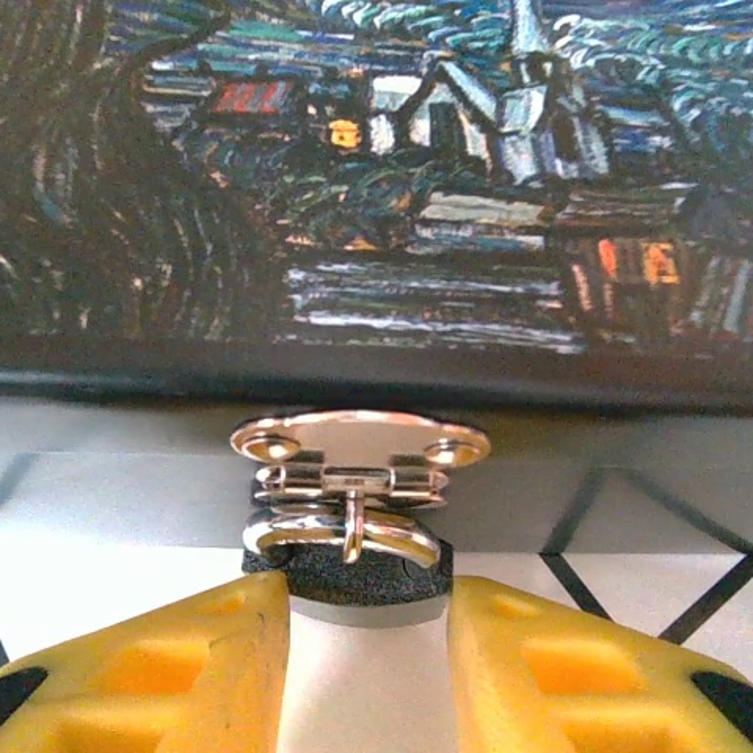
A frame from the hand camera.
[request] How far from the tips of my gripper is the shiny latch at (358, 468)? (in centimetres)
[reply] 2.7 cm away.
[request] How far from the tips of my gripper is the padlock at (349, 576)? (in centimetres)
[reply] 1.1 cm away.
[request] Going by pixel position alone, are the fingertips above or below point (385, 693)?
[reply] The fingertips appear above point (385, 693) in the image.
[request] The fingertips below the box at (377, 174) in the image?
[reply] Yes.
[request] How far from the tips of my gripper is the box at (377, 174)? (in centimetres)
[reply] 6.2 cm away.
